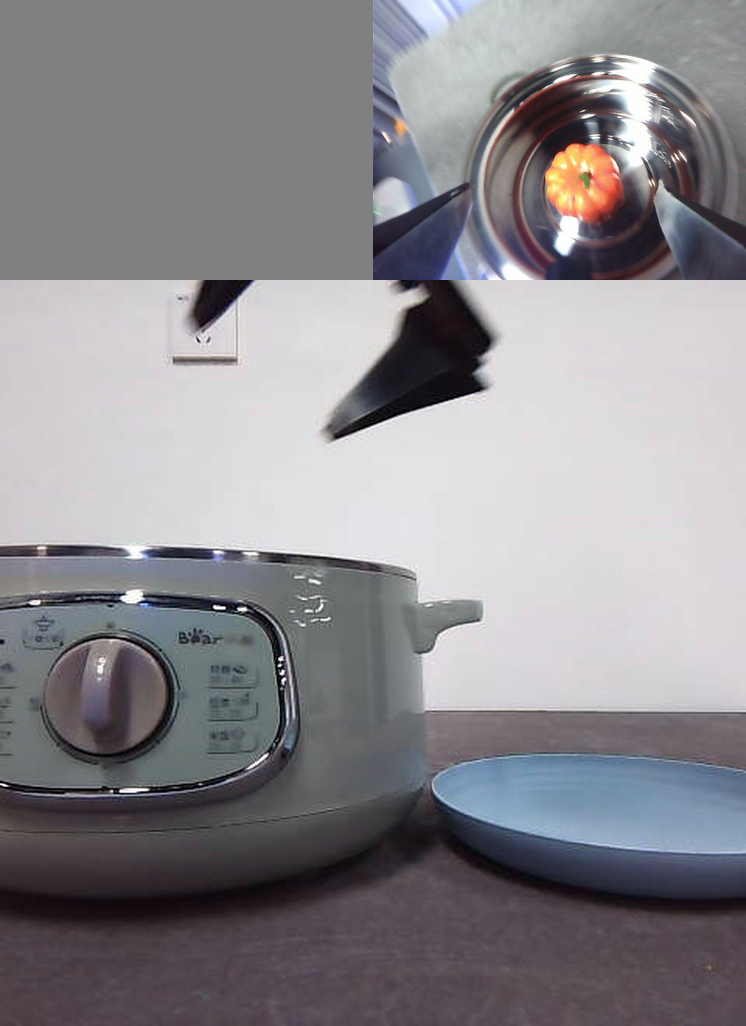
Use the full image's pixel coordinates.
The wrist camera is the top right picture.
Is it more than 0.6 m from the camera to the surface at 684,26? No
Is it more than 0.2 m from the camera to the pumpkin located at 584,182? Yes
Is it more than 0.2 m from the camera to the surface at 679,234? No
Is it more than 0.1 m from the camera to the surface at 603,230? Yes
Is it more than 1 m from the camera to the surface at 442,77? No
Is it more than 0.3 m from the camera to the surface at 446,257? No
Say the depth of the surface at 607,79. 0.270 m
